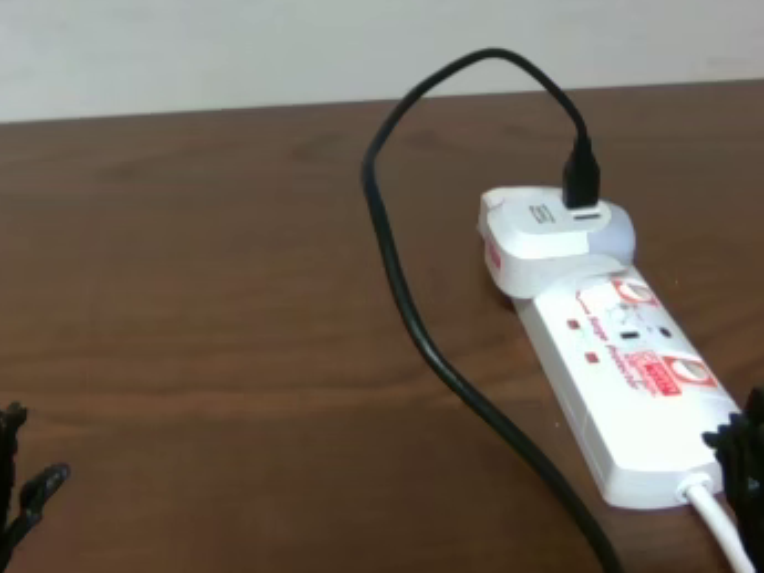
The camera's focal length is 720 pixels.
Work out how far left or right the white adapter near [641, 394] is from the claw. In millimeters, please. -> Right by 114 millimeters.
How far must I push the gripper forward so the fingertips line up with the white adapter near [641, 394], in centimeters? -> ~16.1 centimeters.
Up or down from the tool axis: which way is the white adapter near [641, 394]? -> Down.
